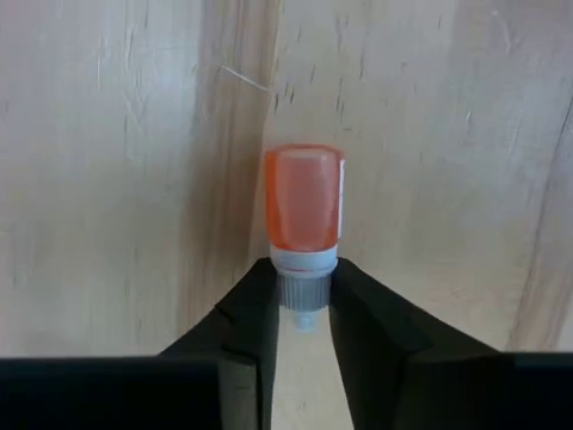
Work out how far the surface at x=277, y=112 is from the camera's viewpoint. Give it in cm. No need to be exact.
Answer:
10 cm
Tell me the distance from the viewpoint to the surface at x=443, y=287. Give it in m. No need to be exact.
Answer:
0.12 m
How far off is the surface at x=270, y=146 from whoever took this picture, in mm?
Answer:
104 mm
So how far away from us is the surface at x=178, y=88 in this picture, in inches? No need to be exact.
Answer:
4 in
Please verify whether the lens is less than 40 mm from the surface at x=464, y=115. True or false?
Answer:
false
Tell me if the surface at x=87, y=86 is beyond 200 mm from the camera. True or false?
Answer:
false
